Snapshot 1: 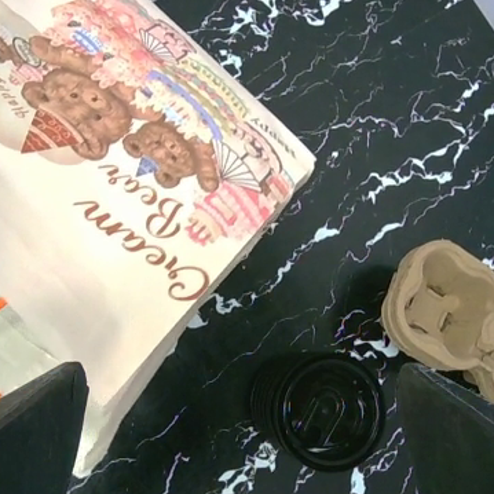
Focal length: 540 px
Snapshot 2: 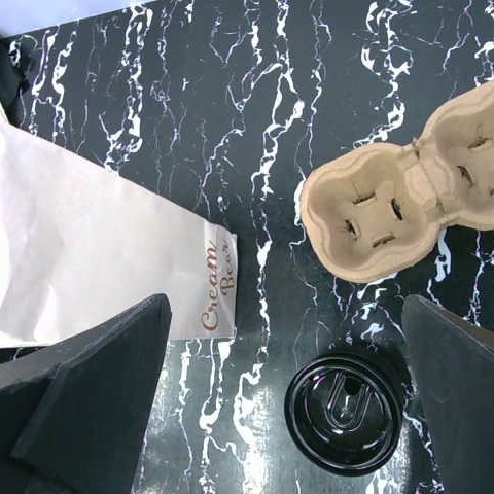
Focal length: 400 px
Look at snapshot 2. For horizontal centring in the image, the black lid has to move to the left.
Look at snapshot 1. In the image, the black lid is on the right.
